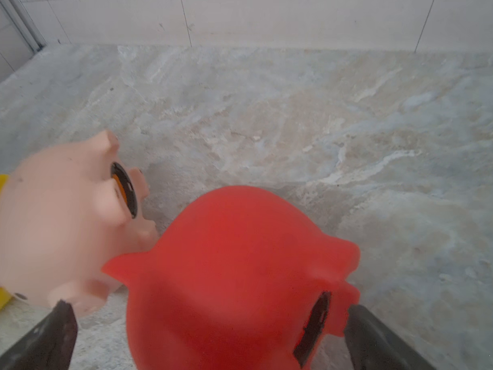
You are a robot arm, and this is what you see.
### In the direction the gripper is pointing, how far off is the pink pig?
7.0 cm

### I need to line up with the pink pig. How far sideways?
left 8.6 cm

